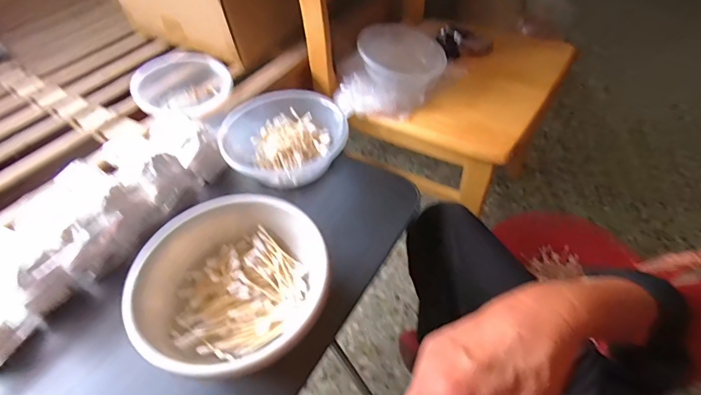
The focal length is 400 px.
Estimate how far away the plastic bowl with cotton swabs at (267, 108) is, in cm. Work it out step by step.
Endpoints: (217, 138), (348, 138)
True size ≈ 18.7 cm
Apparent size = 348 - 217 = 131 px
Distance from the camera = focal length · true size / apparent size = 400 · 18.7 / 131 = 57.1 cm
